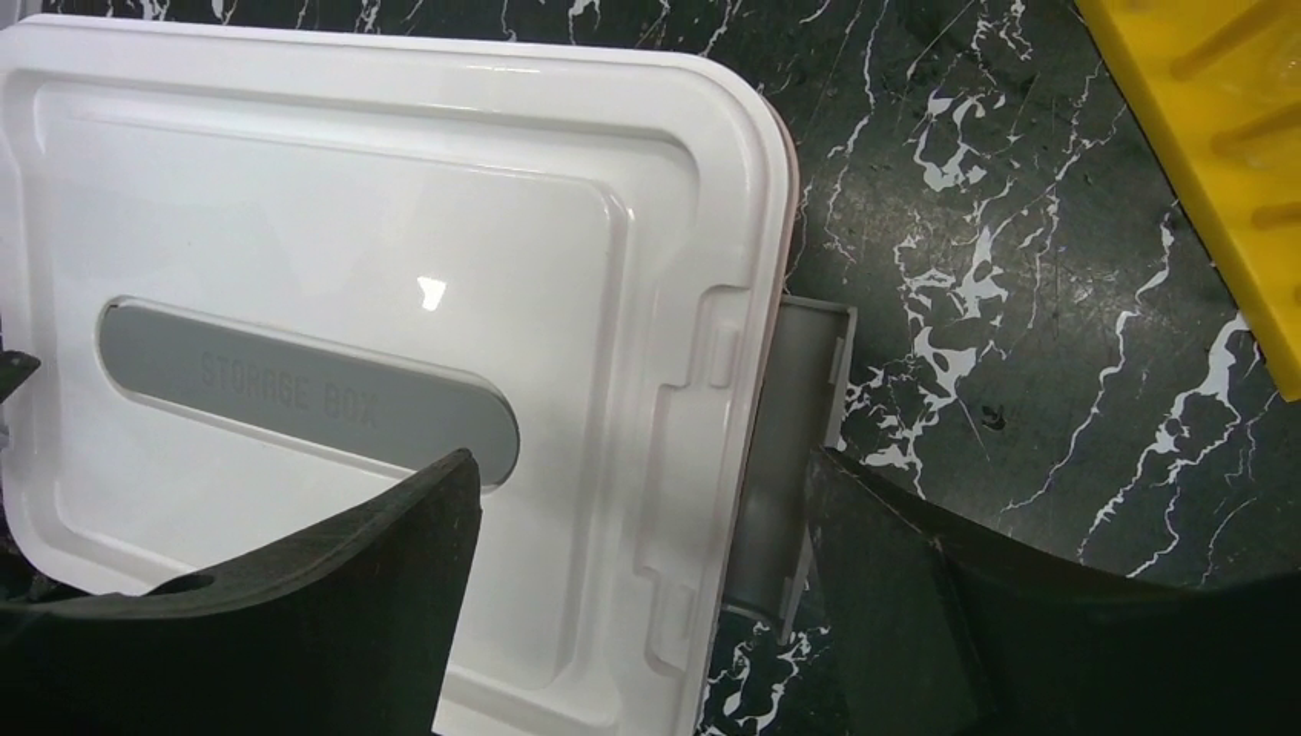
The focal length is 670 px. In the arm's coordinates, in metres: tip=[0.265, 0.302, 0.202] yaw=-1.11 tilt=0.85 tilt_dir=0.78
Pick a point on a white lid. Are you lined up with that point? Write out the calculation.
White lid: pixel (485, 215)
Going straight down, the gripper lands at: (658, 431)
Error right in the picture ≈ -0.052 m
Error up in the picture ≈ 0.059 m
Picture right, in the arm's axes = (cos(yaw), sin(yaw)) = (cos(-1.11), sin(-1.11)) = (0.445, -0.896)
Picture up, in the arm's axes = (-sin(yaw), cos(yaw)) = (0.896, 0.445)
Move = error right × picture right + error up × picture up = -0.052 × (0.445, -0.896) + 0.059 × (0.896, 0.445) = (0.030, 0.073) m
New position = tip + move = (0.265, 0.302) + (0.030, 0.073) = (0.295, 0.375) m
Length of the move = √(0.030² + 0.073²) = 0.079 m
Lined up (within 0.02 m)? 0.079 ≥ 0.02, so no
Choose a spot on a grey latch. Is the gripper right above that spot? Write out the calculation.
Grey latch: pixel (806, 374)
Going straight down, the gripper lands at: (658, 431)
Error right in the picture ≈ 0.034 m
Error up in the picture ≈ 0.013 m
Picture right, in the arm's axes = (cos(yaw), sin(yaw)) = (cos(-1.11), sin(-1.11)) = (0.445, -0.896)
Picture up, in the arm's axes = (-sin(yaw), cos(yaw)) = (0.896, 0.445)
Move = error right × picture right + error up × picture up = 0.034 × (0.445, -0.896) + 0.013 × (0.896, 0.445) = (0.027, -0.025) m
New position = tip + move = (0.265, 0.302) + (0.027, -0.025) = (0.292, 0.277) m
Length of the move = √(0.027² + (-0.025)²) = 0.037 m
Lined up (within 0.02 m)? 0.037 ≥ 0.02, so no
